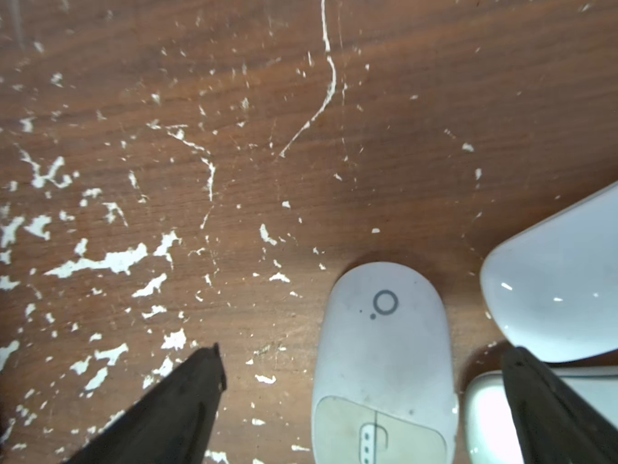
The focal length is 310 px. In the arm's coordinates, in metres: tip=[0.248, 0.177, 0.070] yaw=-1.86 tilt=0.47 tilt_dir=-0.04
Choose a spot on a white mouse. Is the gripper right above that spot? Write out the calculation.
White mouse: pixel (383, 391)
Going straight down, the gripper lands at: (367, 323)
Offset right in the image ≈ 0.008 m
Offset up in the image ≈ -0.021 m
Image right, in the arm's axes = (cos(yaw), sin(yaw)) = (cos(-1.86), sin(-1.86)) = (-0.285, -0.958)
Image up, in the arm's axes = (-sin(yaw), cos(yaw)) = (0.958, -0.285)
Move = offset right × image right + offset up × image up = 0.008 × (-0.285, -0.958) + (-0.021) × (0.958, -0.285) = (-0.022, -0.002) m
Goal = tip + move = (0.248, 0.177) + (-0.022, -0.002) = (0.226, 0.175) m
Distance to move = √((-0.022)² + (-0.002)²) = 0.022 m
Lined up (within 0.02 m)? 0.022 ≥ 0.02, so no
